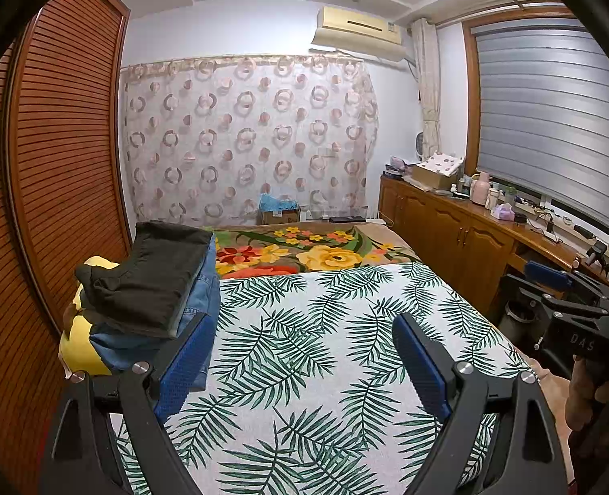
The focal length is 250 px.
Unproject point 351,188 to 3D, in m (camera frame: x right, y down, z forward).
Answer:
(0.402, -0.506, 2.083)

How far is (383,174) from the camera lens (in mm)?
2113

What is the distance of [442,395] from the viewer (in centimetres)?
6.0

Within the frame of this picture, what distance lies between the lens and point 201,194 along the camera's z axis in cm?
185.8

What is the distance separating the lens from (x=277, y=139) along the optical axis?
72.23 inches

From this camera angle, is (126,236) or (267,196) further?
(267,196)

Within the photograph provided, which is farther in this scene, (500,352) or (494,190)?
(494,190)

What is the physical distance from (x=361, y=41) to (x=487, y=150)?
1.288m

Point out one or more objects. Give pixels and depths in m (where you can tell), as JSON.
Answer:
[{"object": "yellow pillow", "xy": [82, 343]}, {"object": "flowered blanket", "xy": [301, 250], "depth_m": 1.183}, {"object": "window blind", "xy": [551, 101]}, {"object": "leaf-print cloth", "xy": [309, 343], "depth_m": 0.341}, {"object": "slatted wooden wardrobe", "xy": [62, 149]}, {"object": "wooden cabinet", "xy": [450, 226], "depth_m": 1.426}]

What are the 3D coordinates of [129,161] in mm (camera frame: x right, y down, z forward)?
(-1411, -703, 1580)

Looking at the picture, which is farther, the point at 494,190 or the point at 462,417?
the point at 494,190

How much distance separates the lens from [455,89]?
1.443 meters

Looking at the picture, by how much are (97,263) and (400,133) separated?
7.606 feet

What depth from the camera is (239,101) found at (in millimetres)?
1636

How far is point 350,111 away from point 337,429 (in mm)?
2109

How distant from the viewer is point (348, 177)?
2043 mm

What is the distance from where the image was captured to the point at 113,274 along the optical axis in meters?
0.241

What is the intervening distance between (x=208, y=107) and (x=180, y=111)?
223 mm
